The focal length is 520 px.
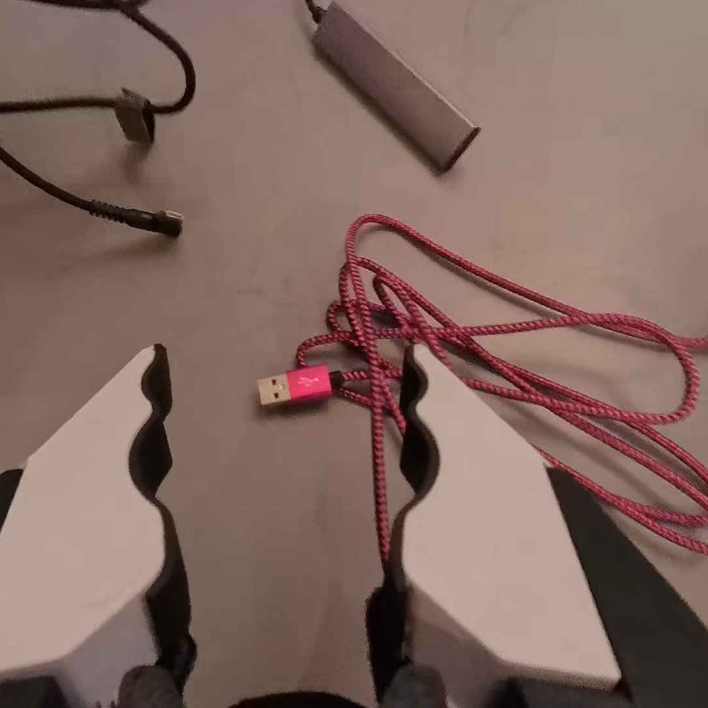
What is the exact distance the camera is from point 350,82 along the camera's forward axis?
28.2 cm

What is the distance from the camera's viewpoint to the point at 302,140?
26.8cm

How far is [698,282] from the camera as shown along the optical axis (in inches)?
9.50

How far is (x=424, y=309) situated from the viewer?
0.225 m

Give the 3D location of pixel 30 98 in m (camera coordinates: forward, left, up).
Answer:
(0.275, 0.178, 0.137)

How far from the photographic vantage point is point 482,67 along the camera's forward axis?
286 millimetres

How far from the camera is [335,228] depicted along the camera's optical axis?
0.815 ft

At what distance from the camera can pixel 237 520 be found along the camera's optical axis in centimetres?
19.6

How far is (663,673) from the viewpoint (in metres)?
0.063

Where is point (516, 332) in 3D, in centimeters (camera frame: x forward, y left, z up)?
(23.0, -6.5, 0.7)

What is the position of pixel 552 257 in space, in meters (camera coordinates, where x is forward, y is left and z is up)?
(0.245, -0.083, 0.039)

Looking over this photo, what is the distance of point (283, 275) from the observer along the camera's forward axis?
0.238m
